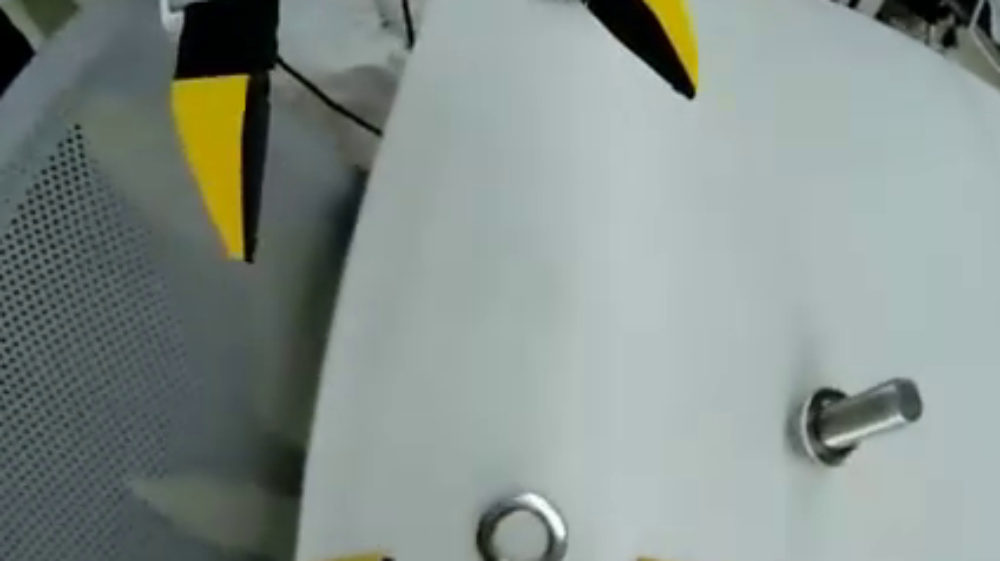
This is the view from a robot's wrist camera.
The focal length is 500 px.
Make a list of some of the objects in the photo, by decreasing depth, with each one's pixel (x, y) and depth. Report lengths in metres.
silver metal ring: [805, 430], 0.181 m
metal bolt: [831, 423], 0.170 m

